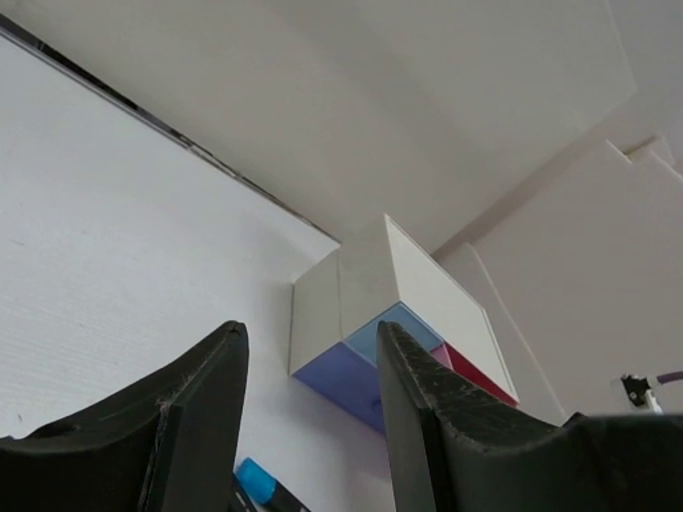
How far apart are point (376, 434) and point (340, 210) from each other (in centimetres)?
42.3

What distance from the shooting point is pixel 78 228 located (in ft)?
1.516

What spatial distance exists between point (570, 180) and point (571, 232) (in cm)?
10.8

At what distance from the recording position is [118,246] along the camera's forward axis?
1.604 feet

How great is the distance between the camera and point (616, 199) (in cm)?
91.6

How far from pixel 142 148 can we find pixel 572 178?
2.505ft

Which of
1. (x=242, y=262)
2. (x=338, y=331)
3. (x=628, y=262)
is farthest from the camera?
(x=628, y=262)

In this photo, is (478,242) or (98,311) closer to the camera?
(98,311)

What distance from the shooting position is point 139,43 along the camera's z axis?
0.636 metres

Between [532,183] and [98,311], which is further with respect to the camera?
[532,183]

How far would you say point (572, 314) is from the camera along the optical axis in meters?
0.889

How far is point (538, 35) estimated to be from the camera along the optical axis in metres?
0.782

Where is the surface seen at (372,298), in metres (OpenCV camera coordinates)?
(0.033, 0.045, 0.552)

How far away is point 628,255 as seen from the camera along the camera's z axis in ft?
2.849

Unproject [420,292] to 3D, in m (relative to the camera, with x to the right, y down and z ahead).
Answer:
(0.088, 0.041, 0.582)

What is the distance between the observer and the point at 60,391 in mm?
355

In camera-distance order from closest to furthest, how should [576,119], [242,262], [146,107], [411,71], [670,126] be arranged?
[242,262] → [146,107] → [411,71] → [576,119] → [670,126]

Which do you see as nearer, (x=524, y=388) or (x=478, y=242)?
(x=524, y=388)

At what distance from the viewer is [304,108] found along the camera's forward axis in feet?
2.515

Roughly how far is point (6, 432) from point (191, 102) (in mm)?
510

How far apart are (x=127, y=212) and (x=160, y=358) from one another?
0.170 meters

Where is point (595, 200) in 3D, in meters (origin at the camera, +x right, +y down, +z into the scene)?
(0.455, -0.099, 0.942)
